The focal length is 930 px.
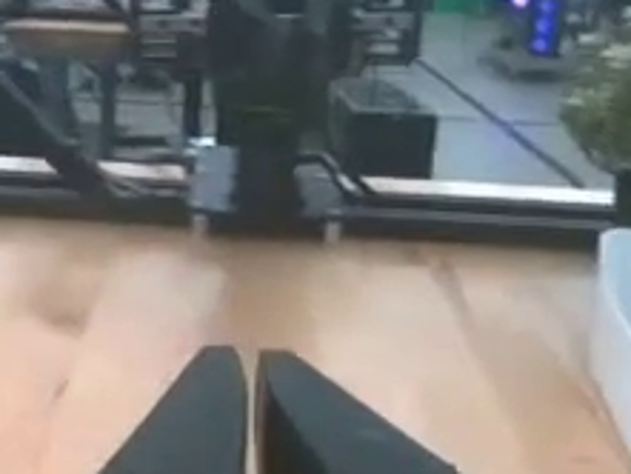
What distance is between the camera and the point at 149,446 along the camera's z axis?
77 mm

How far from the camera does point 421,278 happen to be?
68.6 centimetres

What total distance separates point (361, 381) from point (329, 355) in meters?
0.034

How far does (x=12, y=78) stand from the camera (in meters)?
0.712

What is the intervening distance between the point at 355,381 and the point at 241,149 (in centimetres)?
28.7

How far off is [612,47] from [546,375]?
23.0 centimetres

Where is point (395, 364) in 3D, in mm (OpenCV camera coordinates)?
(44, 74, 552)

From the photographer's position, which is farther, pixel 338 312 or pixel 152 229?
pixel 152 229

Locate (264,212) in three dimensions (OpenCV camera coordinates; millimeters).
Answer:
(-43, -19, 738)

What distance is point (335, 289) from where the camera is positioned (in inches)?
25.69

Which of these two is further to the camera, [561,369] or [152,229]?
[152,229]

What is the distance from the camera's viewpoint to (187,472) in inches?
2.84

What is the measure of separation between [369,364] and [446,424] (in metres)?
0.069

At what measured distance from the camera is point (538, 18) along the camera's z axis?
451.9cm

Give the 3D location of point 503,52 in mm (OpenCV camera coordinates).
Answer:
(852, -859, 4551)

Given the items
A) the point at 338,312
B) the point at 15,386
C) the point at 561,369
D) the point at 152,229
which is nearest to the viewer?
the point at 15,386

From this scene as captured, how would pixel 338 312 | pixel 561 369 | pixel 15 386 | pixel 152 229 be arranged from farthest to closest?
pixel 152 229 → pixel 338 312 → pixel 561 369 → pixel 15 386

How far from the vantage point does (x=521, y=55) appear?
4539 mm

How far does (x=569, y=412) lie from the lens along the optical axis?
518mm

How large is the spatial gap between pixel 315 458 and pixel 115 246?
2.050 feet

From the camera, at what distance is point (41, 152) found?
0.724 m

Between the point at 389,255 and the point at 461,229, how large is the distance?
0.250ft
